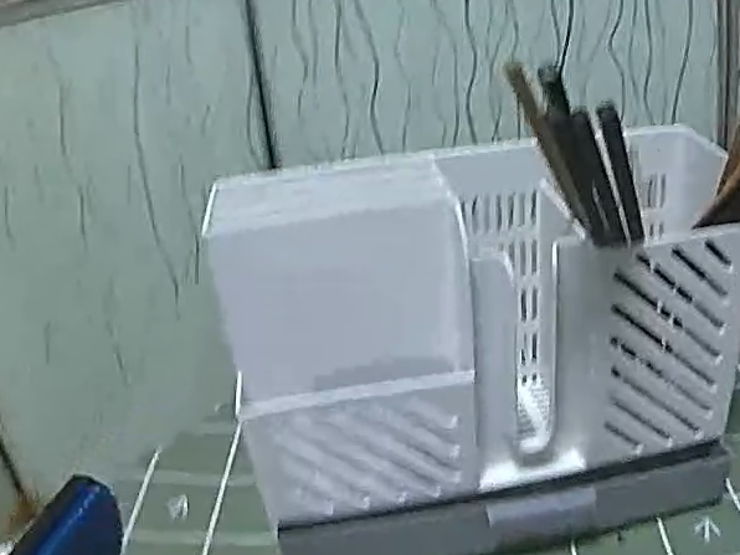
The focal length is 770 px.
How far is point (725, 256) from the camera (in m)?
0.326
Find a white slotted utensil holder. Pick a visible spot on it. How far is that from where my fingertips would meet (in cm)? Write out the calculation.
Where the fingertips would meet: at (430, 473), depth ~ 13.1 cm
White slotted utensil holder: at (601, 354), depth ~ 33.6 cm
Forward = object depth - fingertip depth = 33.6 - 13.1 = 20.5 cm
Right of the fingertips ~ 7.6 cm
Down from the fingertips ~ 0.1 cm
Total distance = sqrt(forward**2 + right**2 + down**2) = sqrt(20.5**2 + 7.6**2 + 0.1**2) = 21.9 cm
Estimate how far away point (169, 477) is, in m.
0.437
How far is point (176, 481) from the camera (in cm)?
43.5
